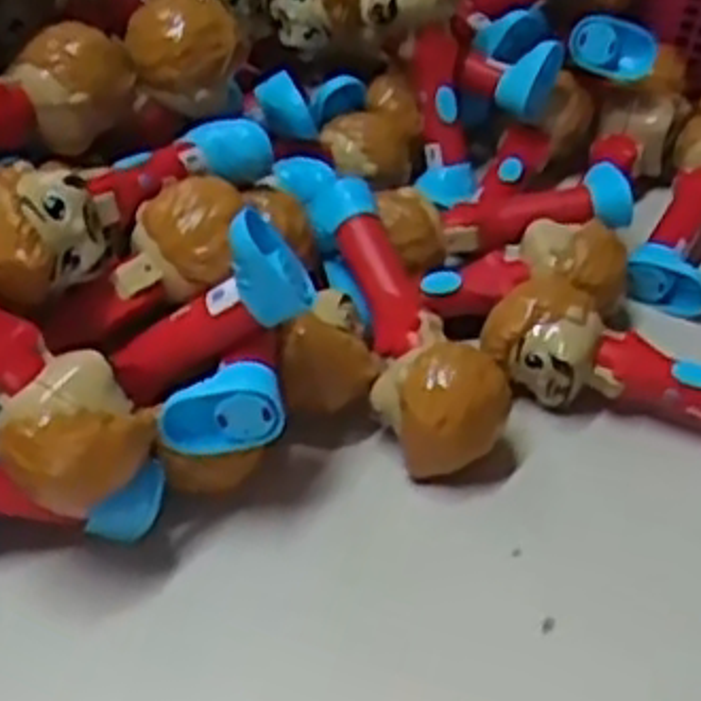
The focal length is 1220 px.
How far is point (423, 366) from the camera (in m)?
0.45
